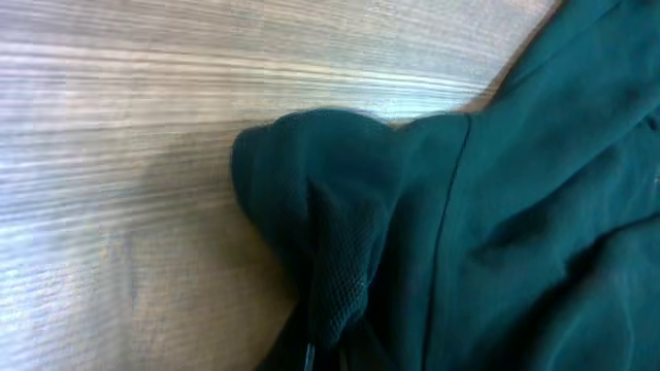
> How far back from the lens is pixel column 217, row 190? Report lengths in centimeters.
10.4 centimeters.
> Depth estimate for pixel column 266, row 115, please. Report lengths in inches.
4.5 inches.
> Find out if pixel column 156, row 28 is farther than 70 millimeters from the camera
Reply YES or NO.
YES.
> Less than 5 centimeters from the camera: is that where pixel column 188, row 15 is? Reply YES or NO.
NO.
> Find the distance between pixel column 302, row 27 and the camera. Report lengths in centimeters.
12.6 centimeters.
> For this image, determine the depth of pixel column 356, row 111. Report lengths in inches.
5.3 inches.
